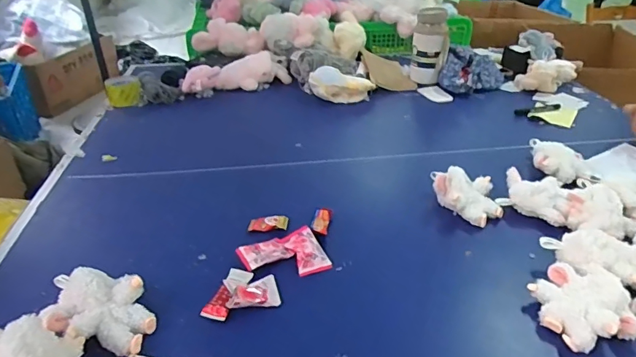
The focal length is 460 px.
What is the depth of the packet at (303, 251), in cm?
72.5
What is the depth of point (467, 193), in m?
0.793
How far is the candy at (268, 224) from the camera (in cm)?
79.3
